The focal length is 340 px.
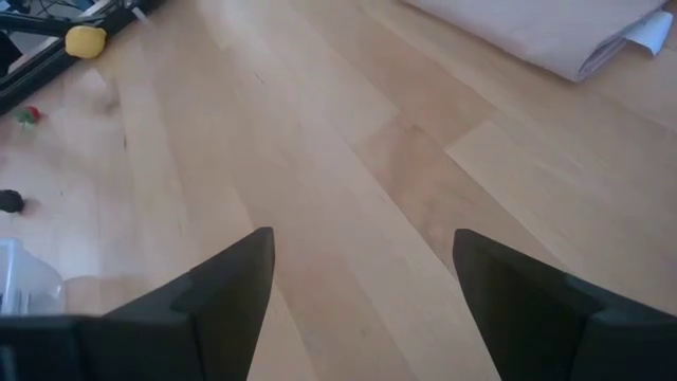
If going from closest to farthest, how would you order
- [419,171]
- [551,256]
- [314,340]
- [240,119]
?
[551,256] < [314,340] < [419,171] < [240,119]

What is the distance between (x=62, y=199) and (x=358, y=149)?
1.115 ft

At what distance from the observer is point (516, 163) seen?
208 millimetres

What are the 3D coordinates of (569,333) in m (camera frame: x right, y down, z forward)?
(0.043, 0.026, 0.063)

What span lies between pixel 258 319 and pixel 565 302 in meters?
0.070

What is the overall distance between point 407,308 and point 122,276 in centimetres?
23.6

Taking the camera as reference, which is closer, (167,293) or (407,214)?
(167,293)

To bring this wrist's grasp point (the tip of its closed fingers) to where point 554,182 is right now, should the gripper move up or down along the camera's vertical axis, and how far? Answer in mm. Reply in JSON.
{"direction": "up", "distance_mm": 23}

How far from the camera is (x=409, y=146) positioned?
0.797 ft

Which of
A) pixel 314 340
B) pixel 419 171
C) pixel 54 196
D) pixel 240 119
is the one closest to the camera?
pixel 314 340

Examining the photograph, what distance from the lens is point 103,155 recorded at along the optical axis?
38.9cm

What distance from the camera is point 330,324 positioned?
7.92 inches

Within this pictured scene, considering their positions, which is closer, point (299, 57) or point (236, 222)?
point (236, 222)

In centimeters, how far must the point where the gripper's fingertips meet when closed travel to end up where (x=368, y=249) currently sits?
10.9

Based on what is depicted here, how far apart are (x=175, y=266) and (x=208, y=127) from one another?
0.142m

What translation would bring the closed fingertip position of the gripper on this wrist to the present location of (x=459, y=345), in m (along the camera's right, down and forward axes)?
(0.052, 0.059, 0.063)

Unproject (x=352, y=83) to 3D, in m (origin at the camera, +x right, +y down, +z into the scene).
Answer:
(0.014, -0.093, 0.296)

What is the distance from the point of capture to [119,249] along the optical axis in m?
0.301

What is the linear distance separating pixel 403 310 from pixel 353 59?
0.727 ft

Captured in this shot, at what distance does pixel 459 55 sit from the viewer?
0.876ft

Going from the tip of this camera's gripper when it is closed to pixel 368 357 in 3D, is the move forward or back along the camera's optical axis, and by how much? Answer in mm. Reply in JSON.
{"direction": "forward", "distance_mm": 76}

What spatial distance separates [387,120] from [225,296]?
0.711 feet

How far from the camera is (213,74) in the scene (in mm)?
388

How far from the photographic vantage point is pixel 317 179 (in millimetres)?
258

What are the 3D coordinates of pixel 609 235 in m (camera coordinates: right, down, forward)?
(0.138, 0.022, 0.172)

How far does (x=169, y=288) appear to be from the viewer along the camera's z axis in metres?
0.065

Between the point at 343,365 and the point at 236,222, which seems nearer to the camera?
the point at 343,365
